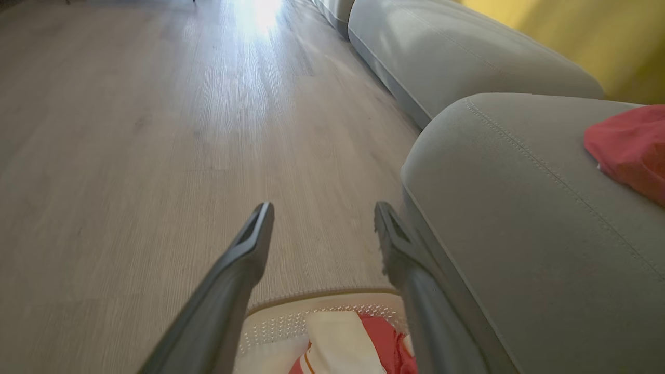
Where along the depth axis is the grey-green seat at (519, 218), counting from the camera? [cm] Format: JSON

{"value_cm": 35.3}

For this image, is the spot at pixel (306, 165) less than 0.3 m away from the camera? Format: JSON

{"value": false}

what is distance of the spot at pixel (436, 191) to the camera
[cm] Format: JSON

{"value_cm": 49.4}

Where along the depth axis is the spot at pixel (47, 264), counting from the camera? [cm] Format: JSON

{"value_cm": 43.9}

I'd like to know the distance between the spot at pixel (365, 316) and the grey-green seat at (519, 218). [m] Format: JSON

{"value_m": 0.262}

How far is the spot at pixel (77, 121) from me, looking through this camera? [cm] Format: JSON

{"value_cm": 71.1}

